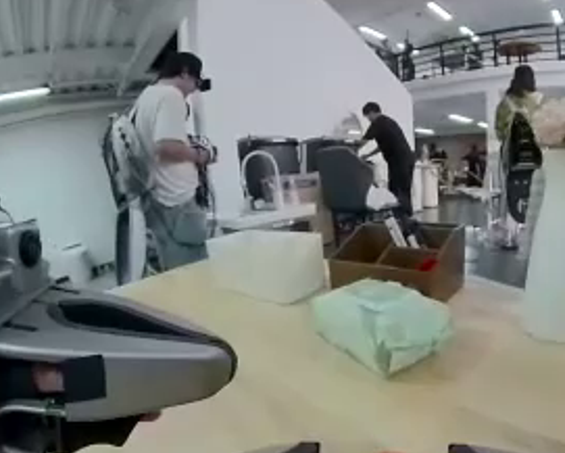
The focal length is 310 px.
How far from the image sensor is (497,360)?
0.879ft

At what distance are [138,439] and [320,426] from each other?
0.181m

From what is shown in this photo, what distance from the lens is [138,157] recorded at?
59.57 inches

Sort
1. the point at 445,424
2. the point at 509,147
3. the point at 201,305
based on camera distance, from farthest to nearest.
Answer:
the point at 509,147 → the point at 201,305 → the point at 445,424

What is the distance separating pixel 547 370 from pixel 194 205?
5.256 feet

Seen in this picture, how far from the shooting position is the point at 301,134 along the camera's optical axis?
3.143 m

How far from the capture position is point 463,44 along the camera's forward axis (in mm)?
4827

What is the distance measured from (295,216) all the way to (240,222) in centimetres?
27.9

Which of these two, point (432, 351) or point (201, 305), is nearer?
point (432, 351)

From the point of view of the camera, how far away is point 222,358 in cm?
14.2

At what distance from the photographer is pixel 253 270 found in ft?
1.961

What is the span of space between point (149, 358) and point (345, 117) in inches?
150.51

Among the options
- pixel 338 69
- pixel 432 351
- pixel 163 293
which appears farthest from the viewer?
pixel 338 69

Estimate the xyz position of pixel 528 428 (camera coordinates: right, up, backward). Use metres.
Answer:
(0.191, -0.162, -0.167)

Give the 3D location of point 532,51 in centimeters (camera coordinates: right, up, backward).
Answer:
(380.7, 318.2, -396.7)

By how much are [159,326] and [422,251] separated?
0.395m

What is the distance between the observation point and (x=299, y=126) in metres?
3.136

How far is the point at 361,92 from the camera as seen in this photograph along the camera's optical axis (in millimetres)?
3858

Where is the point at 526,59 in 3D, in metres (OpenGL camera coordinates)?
(3.779, 3.068, -4.101)

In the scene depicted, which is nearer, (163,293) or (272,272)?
(272,272)

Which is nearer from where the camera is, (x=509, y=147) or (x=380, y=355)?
(x=380, y=355)

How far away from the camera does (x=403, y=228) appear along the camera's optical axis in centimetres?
49.5

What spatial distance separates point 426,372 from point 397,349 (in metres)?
0.051
